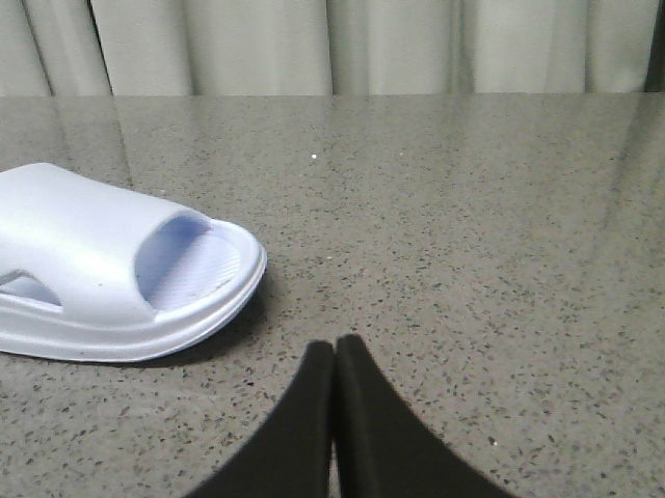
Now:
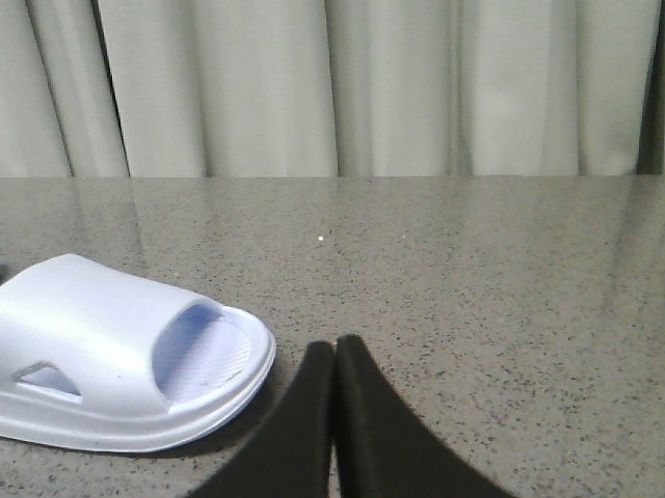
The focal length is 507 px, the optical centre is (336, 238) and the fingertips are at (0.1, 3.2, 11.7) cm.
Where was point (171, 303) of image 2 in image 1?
[154, 213]
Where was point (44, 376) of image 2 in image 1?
[21, 285]
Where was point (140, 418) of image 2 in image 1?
[125, 327]
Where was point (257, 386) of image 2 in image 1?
[247, 295]
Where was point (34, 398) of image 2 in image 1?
[13, 309]
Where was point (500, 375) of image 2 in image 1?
[498, 286]
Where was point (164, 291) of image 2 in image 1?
[145, 201]
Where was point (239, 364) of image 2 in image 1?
[228, 275]
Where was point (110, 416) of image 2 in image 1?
[94, 326]
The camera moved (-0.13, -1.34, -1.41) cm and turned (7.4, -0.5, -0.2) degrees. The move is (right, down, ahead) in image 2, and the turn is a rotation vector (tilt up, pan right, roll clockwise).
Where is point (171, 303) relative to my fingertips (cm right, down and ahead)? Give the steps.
Same point in image 1: (154, 213)
Lens distortion: small
Without the rotation = (154, 213) rotated by (-7.4, 0.5, 0.2) degrees = (159, 278)
Parallax in y = 278 - 303 = -25 px
Pixels from centre = 278 - 238 = 40 px
Depth = (focal length * move down - pixels from centre * move ahead) / parallax = (507 * (-1.34) - 40 * (-1.41)) / (-25) = (-679.38 - (-56.4)) / (-25) = -622.98 / (-25) = 24.9 cm
Right of the camera = (x - centre x) * depth / focal length = (171 - 336) * 24.9 / 507 = -8.1 cm
Down from the camera = (y - centre y) * depth / focal length = (303 - 238) * 24.9 / 507 = 3.2 cm
Offset = (right, down, depth) - fingertips = (-8.1, 3.2, 24.9) - (0.1, 3.2, 11.7) = (-8.2, 0.0, 13.2) cm
Between the fingers? no
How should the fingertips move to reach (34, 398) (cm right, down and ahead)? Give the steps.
Same point in image 1: (13, 309)
Lens distortion: small
Without the rotation = (13, 309) rotated by (-7.4, 0.5, 0.2) degrees = (10, 376)
Parallax in x = 10 - 34 = -24 px
Pixels from centre = 10 - 336 = -326 px
Depth = (focal length * move right - pixels from centre * move ahead) / parallax = (507 * (-0.13) - (-326) * (-1.41)) / (-24) = (-65.91 - 459.66) / (-24) = -525.57 / (-24) = 21.9 cm
Right of the camera = (x - centre x) * depth / focal length = (34 - 336) * 21.9 / 507 = -13.0 cm
Down from the camera = (y - centre y) * depth / focal length = (398 - 238) * 21.9 / 507 = 6.9 cm
Offset = (right, down, depth) - fingertips = (-13.0, 6.9, 21.9) - (0.1, 3.2, 11.7) = (-13.1, 3.7, 10.2) cm
Between the fingers? no
